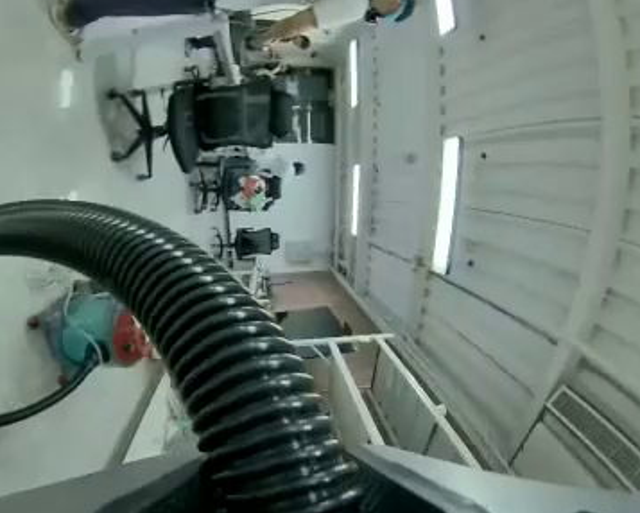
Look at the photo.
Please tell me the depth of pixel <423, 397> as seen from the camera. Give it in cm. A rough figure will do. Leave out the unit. 155
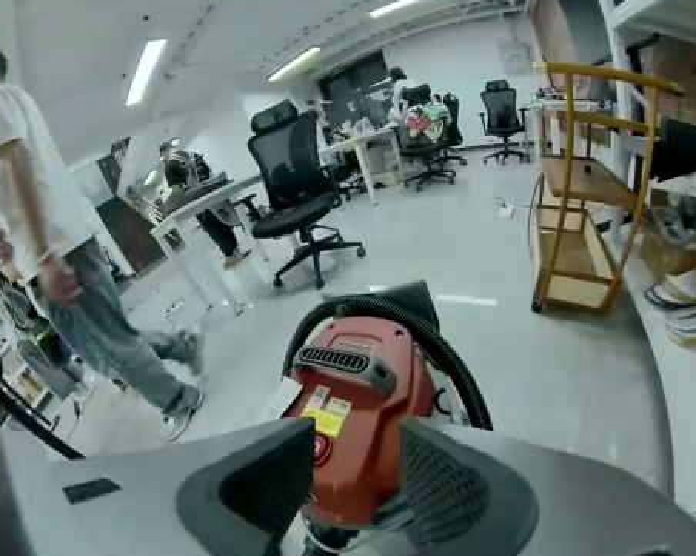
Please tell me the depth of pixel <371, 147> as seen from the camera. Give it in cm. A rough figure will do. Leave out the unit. 331
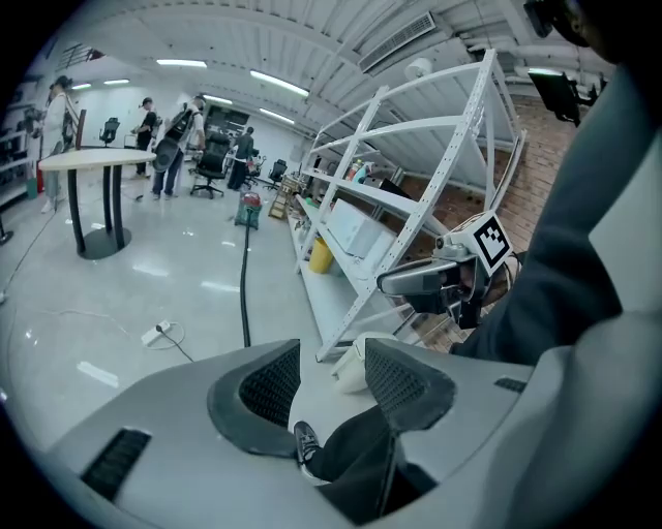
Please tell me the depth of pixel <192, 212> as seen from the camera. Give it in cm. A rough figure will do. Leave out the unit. 173
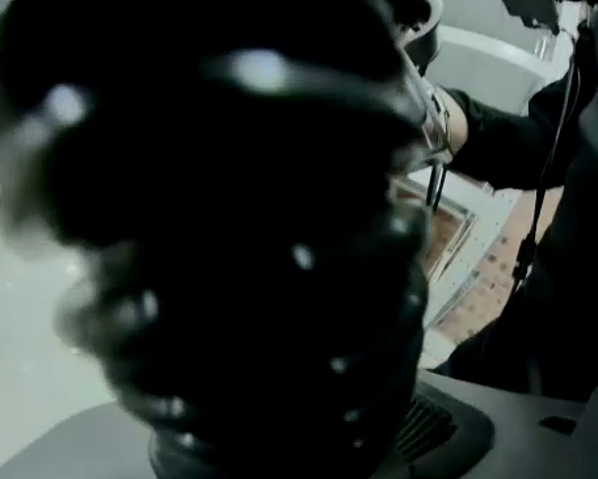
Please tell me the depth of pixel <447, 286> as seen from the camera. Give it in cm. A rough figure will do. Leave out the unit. 41
